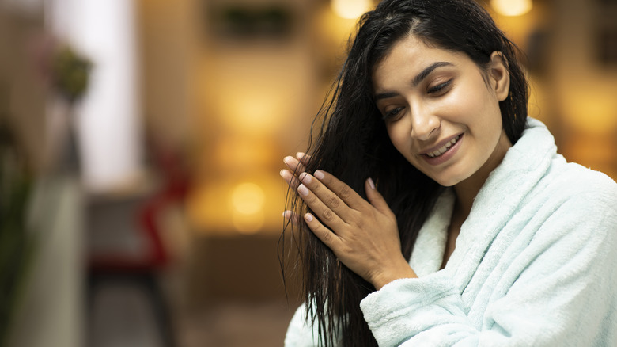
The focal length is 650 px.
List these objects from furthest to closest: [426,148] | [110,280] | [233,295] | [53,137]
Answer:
[233,295], [53,137], [110,280], [426,148]

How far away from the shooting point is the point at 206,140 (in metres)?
5.66

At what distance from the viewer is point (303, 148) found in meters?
4.80

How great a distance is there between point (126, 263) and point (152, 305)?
25cm

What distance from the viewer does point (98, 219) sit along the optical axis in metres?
3.57

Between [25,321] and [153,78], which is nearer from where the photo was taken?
[25,321]

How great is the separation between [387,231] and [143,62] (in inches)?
183

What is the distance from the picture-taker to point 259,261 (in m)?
5.27

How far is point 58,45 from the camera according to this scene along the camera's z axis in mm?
2967

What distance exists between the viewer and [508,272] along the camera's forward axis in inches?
35.9

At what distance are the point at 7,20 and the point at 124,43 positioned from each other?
1.46 meters

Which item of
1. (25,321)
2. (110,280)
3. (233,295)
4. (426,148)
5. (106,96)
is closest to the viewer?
(426,148)

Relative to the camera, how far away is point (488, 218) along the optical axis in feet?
3.28

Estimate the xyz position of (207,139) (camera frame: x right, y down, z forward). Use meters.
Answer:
(-0.88, -0.30, 5.68)

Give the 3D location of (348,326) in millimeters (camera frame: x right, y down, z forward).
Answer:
(68, 260, 1113)

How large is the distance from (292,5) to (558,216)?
4.95m

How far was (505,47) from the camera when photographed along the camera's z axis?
1041mm

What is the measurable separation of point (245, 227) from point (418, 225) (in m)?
4.25

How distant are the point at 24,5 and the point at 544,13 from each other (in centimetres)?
375

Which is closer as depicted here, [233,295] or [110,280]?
[110,280]

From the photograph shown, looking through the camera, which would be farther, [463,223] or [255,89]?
[255,89]

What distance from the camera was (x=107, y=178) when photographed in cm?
425

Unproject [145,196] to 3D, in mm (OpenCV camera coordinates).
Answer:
(-895, 123, 3570)
